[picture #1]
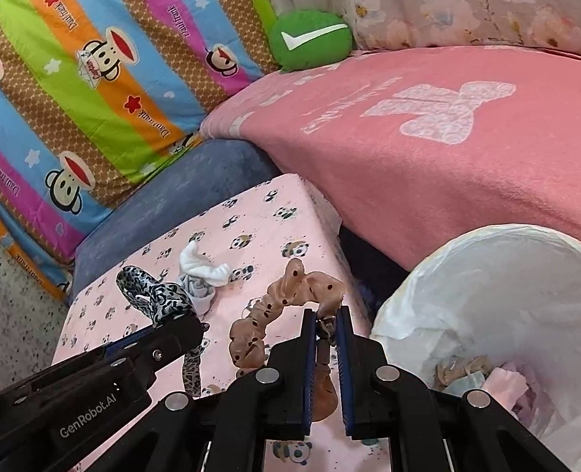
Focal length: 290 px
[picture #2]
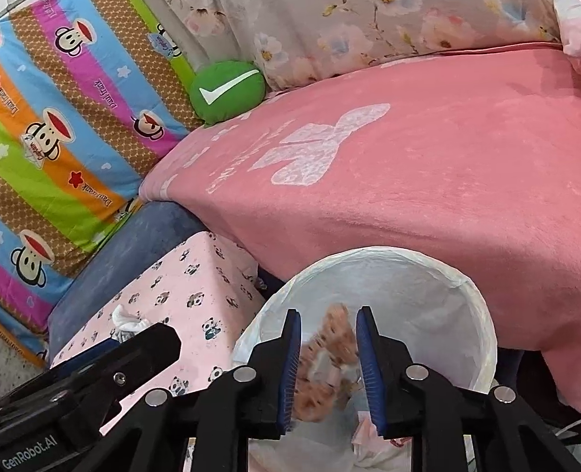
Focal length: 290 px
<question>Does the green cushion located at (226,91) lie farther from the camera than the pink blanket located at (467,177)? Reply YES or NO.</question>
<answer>YES.</answer>
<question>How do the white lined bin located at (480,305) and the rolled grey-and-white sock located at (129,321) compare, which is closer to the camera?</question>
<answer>The white lined bin.</answer>
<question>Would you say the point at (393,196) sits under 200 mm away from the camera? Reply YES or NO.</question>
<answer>NO.</answer>
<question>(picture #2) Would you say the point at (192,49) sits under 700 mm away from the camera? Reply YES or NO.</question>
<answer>NO.</answer>
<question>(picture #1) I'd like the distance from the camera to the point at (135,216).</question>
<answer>795 mm.</answer>
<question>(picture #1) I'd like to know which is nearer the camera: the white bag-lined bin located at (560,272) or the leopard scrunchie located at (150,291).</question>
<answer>The leopard scrunchie.</answer>
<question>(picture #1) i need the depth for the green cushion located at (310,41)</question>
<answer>997 mm.</answer>
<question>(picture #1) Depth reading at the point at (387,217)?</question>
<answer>453 mm.</answer>
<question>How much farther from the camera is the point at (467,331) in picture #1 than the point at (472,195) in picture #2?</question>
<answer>59 mm.</answer>
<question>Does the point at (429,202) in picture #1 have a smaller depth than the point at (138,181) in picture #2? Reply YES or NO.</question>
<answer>YES.</answer>
